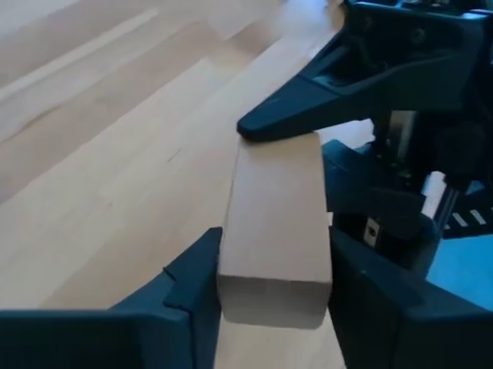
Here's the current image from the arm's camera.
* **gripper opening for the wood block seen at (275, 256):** 1.1 inches.
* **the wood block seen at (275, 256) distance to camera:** 3.3 inches.
